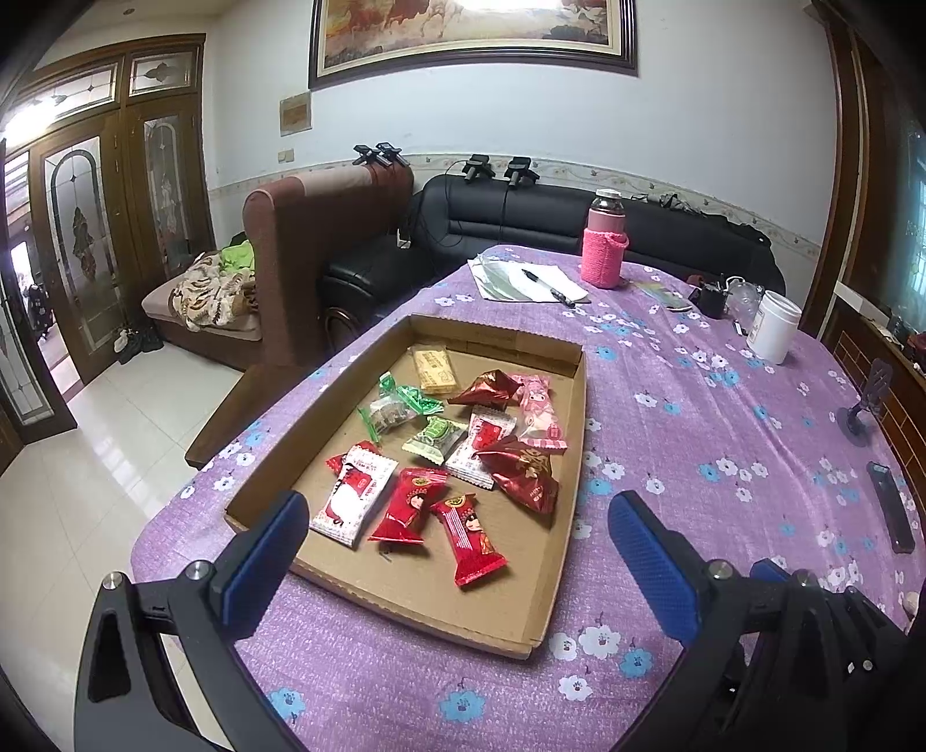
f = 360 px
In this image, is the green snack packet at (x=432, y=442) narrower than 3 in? Yes
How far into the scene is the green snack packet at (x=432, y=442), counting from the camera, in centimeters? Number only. 26.4
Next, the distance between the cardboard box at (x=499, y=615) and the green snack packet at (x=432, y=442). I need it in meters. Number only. 0.134
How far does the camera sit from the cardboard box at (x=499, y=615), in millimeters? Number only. 181
